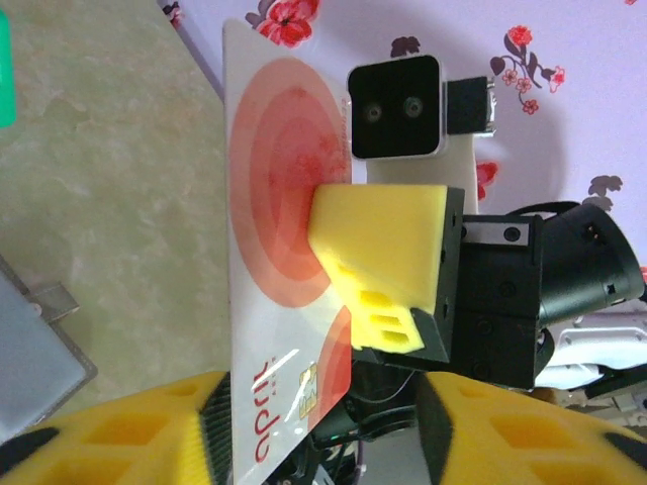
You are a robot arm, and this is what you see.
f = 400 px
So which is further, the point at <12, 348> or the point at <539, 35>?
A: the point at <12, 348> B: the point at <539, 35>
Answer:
B
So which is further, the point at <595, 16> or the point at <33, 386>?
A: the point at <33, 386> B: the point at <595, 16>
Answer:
B
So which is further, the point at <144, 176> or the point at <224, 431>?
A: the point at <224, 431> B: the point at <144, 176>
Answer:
B
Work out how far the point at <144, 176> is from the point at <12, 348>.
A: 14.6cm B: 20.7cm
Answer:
B
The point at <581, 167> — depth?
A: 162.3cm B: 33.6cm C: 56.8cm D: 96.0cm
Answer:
C
